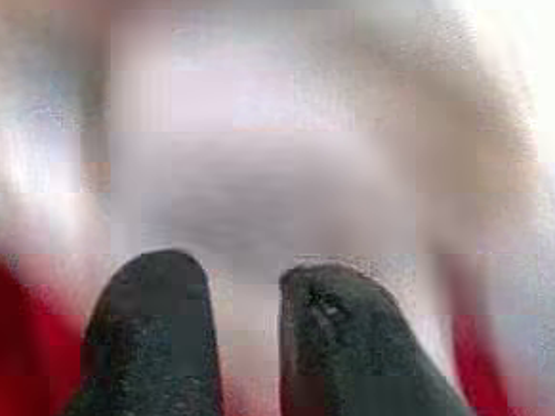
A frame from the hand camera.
the spot at <437, 378> to the spot at <126, 357> dist (cm) ... 2.8
spatial distance the spot at <334, 388> to the spot at <201, 365> (cm) ... 1.2
the spot at <437, 378> camera depth (cm) ... 7.3
sensor-to-spot at <109, 413> distance (cm) ... 6.4
z offset the spot at <550, 308> from the spot at <201, 365> (cm) ... 11.7
